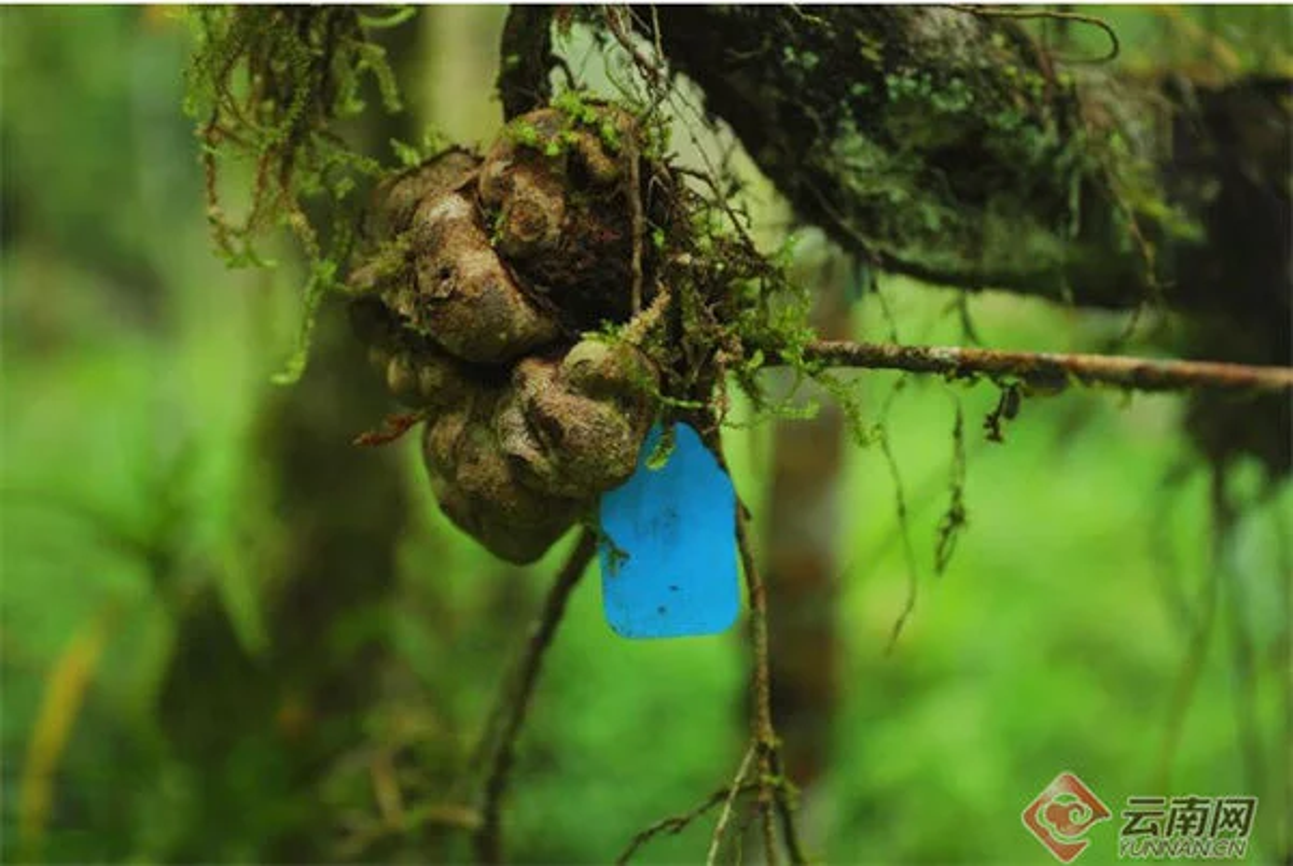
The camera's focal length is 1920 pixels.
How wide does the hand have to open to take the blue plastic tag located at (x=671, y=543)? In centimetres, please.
About 4.1 cm across.
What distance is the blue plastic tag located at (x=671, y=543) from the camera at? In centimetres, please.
Maybe 58.9 cm.
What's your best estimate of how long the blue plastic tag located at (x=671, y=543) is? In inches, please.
Roughly 2.6 in.
